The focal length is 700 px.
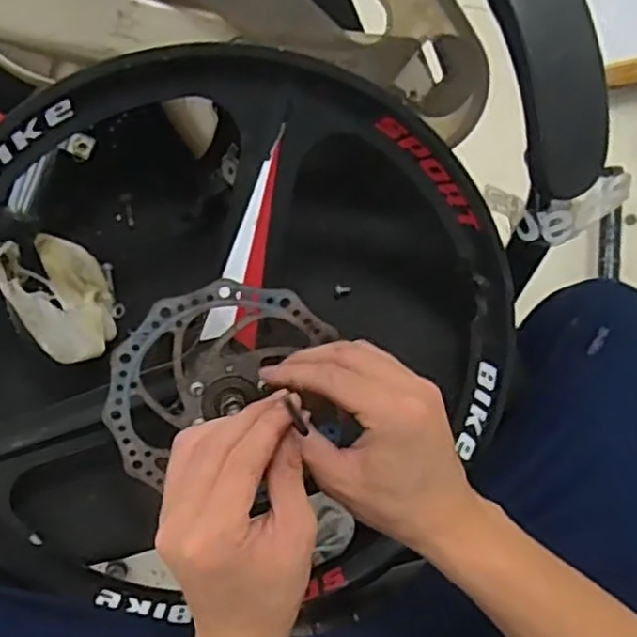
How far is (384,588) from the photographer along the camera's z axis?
582mm

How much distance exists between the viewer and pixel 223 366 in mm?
426

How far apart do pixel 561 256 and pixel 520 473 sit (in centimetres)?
64.2

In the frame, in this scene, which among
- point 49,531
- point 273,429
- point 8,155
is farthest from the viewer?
point 49,531

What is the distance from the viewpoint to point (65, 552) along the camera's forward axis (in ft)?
1.600

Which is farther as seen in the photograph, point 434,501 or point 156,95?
point 156,95

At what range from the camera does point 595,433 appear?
532 mm

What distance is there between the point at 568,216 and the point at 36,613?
441 mm

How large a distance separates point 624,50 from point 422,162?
884 mm

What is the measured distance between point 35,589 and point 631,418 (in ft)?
1.490

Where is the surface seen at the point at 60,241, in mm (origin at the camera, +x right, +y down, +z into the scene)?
(-208, -62, 551)

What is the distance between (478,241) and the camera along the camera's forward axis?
493 mm

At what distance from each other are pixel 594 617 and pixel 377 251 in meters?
0.305

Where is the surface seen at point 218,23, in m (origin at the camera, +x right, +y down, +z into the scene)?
(-0.067, -0.192, 0.468)

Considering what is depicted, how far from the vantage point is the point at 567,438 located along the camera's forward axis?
1.755 ft

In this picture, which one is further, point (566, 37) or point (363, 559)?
point (363, 559)

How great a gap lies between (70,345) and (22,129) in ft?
0.485

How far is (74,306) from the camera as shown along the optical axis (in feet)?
1.647

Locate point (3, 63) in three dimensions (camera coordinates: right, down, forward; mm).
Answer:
(-215, -173, 470)

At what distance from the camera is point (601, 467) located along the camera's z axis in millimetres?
524

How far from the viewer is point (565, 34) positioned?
0.410 metres

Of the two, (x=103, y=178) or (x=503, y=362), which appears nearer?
(x=503, y=362)

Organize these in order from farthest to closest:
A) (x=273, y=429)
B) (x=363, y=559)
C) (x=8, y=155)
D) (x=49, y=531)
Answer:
(x=363, y=559) → (x=49, y=531) → (x=8, y=155) → (x=273, y=429)
